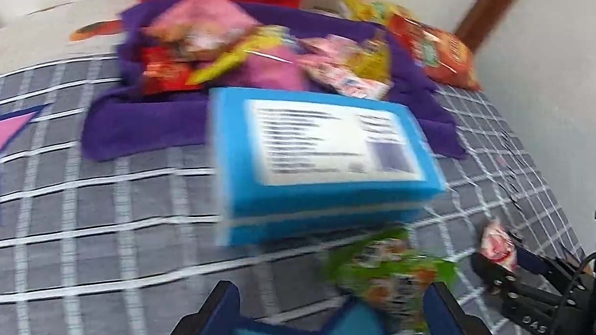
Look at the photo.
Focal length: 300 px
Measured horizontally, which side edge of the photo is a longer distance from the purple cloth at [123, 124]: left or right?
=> Right
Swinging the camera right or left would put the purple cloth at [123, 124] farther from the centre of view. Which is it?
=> Right
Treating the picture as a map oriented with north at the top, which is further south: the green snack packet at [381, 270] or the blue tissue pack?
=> The green snack packet
